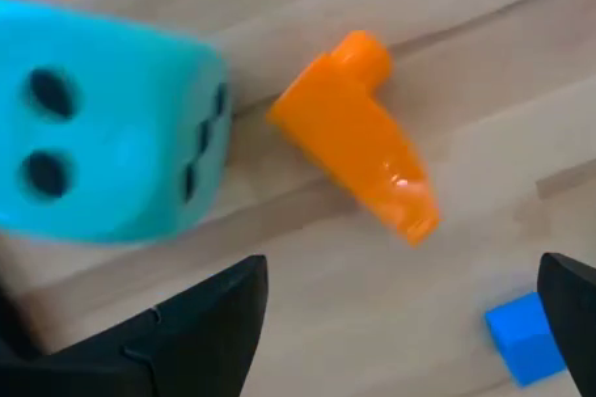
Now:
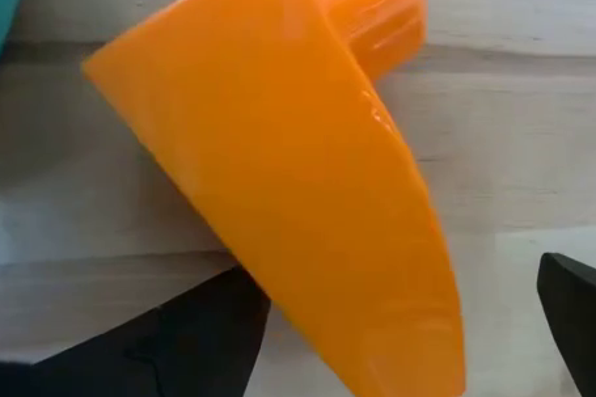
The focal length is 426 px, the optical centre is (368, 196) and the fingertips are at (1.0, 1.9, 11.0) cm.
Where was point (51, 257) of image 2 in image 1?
[269, 197]
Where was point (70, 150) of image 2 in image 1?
[267, 149]
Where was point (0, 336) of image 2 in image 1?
[258, 235]
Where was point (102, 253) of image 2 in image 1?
[286, 190]
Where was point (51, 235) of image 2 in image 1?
[267, 187]
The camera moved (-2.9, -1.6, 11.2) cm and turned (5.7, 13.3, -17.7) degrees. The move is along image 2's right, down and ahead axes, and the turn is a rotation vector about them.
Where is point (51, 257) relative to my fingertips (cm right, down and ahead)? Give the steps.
Same point in image 1: (269, 197)
Lens distortion: small
Corrected for the turn = (269, 197) rotated by (-5.7, -13.3, 17.7) degrees = (156, 192)
Shift in x = 156 - 51 = 105 px
Pixels from centre = 156 - 368 = -212 px
Depth = (focal length * move right - pixels from centre * move ahead) / shift = (426 * (-2.9) - (-212) * 11.2) / 105 = (-1235.4 - (-2374.4)) / 105 = 1139 / 105 = 10.8 cm
Right of the camera ~ -8.2 cm
Down from the camera ~ 1.6 cm
Offset = (right, down, depth) - fingertips = (-8.2, 1.6, 10.8) - (1.0, 1.9, 11.0) = (-9.2, -0.3, -0.2) cm
Between the fingers? no
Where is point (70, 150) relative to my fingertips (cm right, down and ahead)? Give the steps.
Same point in image 1: (267, 149)
Lens distortion: small
Corrected for the turn = (267, 149) rotated by (-5.7, -13.3, 17.7) degrees = (172, 143)
Shift in x = 172 - 70 = 102 px
Pixels from centre = 172 - 368 = -196 px
Depth = (focal length * move right - pixels from centre * move ahead) / shift = (426 * (-2.9) - (-196) * 11.2) / 102 = (-1235.4 - (-2195.2)) / 102 = 959.8 / 102 = 9.4 cm
Right of the camera = (x - centre x) * depth / focal length = (70 - 368) * 9.4 / 426 = -6.6 cm
Down from the camera = (y - centre y) * depth / focal length = (150 - 196) * 9.4 / 426 = -1.0 cm
Offset = (right, down, depth) - fingertips = (-6.6, -1.0, 9.4) - (1.0, 1.9, 11.0) = (-7.6, -2.9, -1.6) cm
Between the fingers? no
